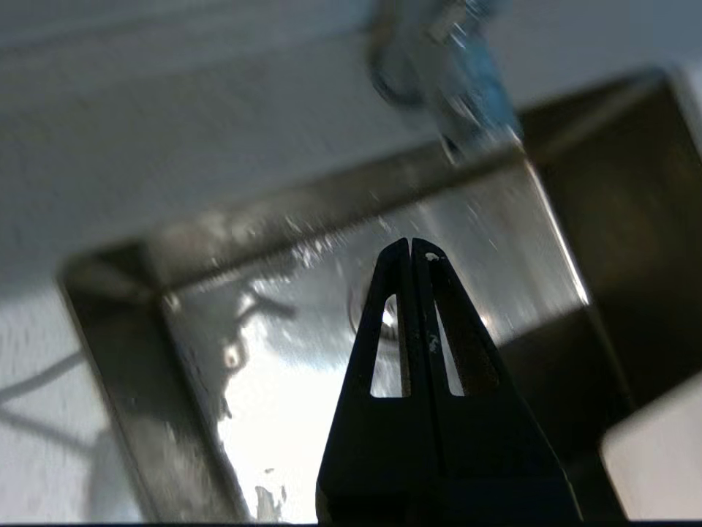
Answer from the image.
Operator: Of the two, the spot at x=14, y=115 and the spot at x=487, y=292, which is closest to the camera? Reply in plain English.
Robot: Comparing how far the spot at x=14, y=115 and the spot at x=487, y=292 are from the camera, the nearer is the spot at x=14, y=115.
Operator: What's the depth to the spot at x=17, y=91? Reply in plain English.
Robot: Relative to the camera, the spot at x=17, y=91 sits at a depth of 0.303 m.
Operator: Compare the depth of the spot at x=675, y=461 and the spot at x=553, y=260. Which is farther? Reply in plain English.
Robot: Of the spot at x=675, y=461 and the spot at x=553, y=260, the more distant from the viewpoint is the spot at x=553, y=260.
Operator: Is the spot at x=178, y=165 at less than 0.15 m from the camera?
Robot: no
